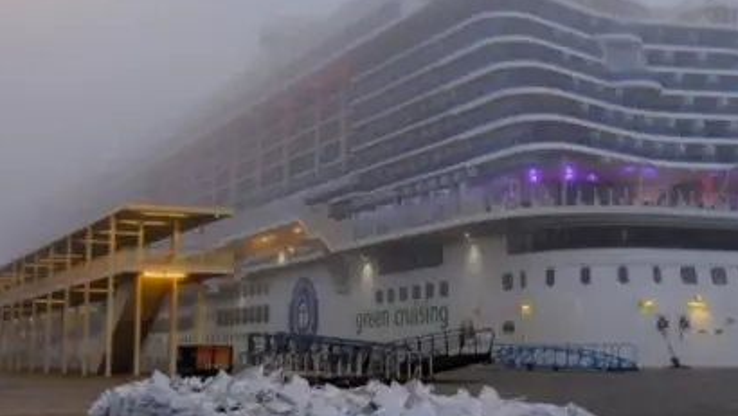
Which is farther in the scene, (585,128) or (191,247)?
(191,247)

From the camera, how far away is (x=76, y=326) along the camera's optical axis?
54699mm

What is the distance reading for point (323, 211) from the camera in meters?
59.2

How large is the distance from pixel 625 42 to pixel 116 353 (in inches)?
1354

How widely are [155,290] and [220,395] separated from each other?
2487cm

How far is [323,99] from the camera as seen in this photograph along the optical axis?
224ft

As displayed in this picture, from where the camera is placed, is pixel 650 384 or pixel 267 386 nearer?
pixel 267 386

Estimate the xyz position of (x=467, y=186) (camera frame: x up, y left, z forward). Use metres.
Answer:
(1.03, -4.69, 48.77)

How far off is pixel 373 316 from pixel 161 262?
21.6 meters

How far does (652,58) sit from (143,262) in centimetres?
3635

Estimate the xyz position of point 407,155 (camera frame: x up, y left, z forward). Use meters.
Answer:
(2.77, -2.06, 54.35)

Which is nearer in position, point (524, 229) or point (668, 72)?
point (524, 229)

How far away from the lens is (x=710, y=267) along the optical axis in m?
41.6

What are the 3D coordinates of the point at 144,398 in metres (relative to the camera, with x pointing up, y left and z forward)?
(-2.24, 2.63, 12.24)

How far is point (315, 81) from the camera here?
223 ft

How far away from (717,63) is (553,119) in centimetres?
1480

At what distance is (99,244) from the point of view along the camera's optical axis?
39.9m

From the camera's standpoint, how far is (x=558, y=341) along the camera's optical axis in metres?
40.3

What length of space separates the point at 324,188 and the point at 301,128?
10.1m

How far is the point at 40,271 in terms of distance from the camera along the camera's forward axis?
50.4m

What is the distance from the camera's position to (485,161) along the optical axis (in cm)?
4806

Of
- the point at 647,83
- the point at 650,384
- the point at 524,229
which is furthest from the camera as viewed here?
the point at 647,83

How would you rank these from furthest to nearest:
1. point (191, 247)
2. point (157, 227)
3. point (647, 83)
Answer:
1. point (191, 247)
2. point (647, 83)
3. point (157, 227)
